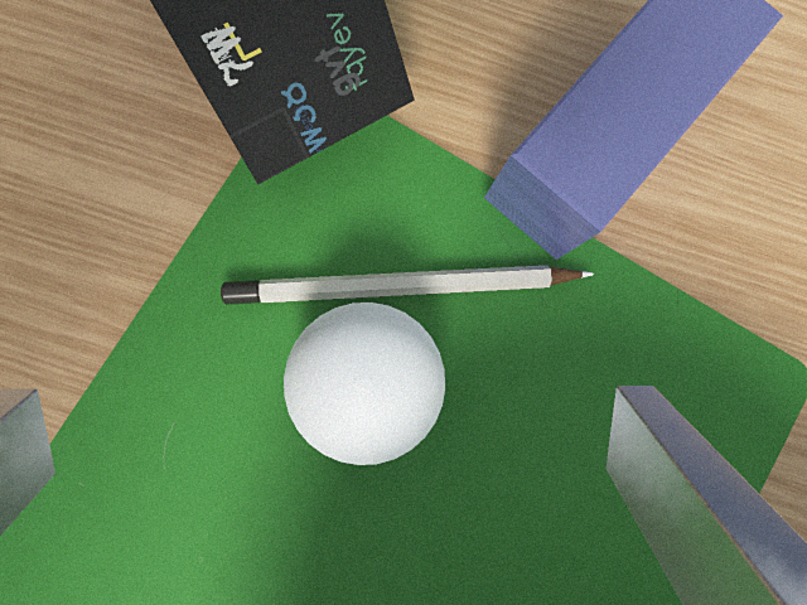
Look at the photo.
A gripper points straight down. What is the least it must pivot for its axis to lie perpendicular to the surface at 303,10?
52°
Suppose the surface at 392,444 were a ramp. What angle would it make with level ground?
52°
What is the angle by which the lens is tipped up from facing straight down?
7°
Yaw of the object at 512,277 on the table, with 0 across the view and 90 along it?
3°
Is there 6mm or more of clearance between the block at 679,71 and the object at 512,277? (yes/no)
No
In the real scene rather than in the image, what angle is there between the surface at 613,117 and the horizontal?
0°
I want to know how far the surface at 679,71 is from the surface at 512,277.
93mm
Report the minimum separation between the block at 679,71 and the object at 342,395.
61mm
